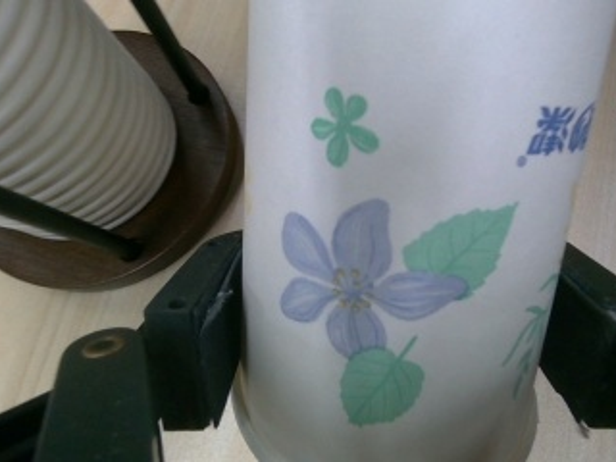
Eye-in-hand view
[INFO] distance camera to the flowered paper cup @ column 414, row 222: 4.8 centimetres
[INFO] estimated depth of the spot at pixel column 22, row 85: 9.8 centimetres
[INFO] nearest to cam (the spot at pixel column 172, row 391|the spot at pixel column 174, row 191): the spot at pixel column 172, row 391
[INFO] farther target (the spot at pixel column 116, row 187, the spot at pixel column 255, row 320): the spot at pixel column 116, row 187
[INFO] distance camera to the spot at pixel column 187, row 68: 15.0 centimetres
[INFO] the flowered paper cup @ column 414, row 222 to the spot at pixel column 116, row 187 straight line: 11.8 centimetres
